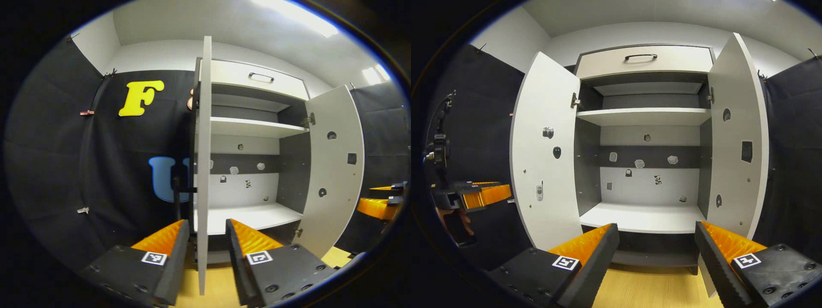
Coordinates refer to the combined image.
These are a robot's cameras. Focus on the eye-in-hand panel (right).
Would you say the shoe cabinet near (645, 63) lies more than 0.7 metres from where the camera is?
no

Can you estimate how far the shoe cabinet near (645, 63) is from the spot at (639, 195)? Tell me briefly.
~0.622 metres

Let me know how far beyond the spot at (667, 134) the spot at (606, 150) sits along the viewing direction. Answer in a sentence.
My estimate is 0.092 metres.

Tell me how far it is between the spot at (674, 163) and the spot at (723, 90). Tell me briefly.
Around 0.428 metres, point to point.

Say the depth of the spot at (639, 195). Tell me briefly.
Looks like 0.664 metres.

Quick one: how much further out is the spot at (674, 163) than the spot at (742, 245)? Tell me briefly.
Estimated 0.549 metres.

